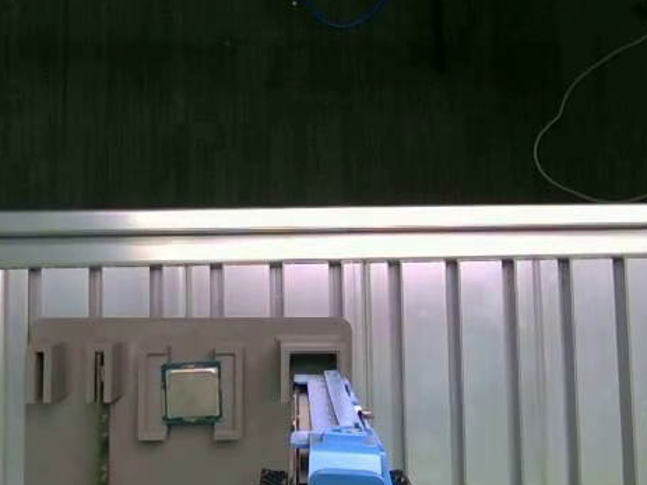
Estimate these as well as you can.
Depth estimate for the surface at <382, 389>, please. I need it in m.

Roughly 0.37 meters from the viewpoint.

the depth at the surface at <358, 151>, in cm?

Depth: 122 centimeters.

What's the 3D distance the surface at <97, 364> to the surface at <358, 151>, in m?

Around 0.96 meters, point to point.

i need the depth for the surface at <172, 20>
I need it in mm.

Somewhere near 1212 millimeters.

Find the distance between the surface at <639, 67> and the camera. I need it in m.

I'd estimate 1.31 meters.

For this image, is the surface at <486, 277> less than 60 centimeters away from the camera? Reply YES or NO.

YES

